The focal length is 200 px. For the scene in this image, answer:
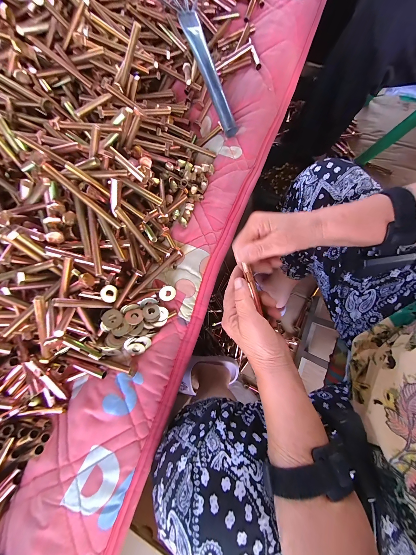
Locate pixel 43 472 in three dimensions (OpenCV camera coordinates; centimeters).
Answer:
(-21.6, 25.6, 26.3)

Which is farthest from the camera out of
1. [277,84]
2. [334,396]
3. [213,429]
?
[277,84]

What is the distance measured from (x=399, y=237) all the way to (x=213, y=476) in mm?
327

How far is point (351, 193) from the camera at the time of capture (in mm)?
319

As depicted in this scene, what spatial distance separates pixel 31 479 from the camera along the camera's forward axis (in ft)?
0.867

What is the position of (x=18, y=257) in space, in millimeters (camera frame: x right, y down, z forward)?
(-234, -25, 248)

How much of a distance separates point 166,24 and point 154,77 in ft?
0.363

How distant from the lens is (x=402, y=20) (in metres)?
0.363

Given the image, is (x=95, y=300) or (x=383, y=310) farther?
(x=383, y=310)

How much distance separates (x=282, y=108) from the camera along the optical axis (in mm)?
393

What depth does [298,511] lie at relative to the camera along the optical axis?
0.174 metres

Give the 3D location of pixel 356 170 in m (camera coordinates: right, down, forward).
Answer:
(0.241, -0.173, 0.326)

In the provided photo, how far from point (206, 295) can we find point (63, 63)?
414mm

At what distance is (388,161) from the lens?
77.3cm

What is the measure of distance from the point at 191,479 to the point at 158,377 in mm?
114

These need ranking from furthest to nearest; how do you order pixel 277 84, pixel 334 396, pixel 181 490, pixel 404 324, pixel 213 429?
pixel 277 84 → pixel 334 396 → pixel 404 324 → pixel 213 429 → pixel 181 490

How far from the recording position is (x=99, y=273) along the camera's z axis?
0.241m

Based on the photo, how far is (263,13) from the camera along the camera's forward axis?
0.411 meters

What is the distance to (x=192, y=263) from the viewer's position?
12.12 inches

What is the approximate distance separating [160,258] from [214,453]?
0.257 m

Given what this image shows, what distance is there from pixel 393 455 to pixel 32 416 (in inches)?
17.23

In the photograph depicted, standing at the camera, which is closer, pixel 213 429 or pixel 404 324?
pixel 213 429

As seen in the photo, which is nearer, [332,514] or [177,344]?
[332,514]
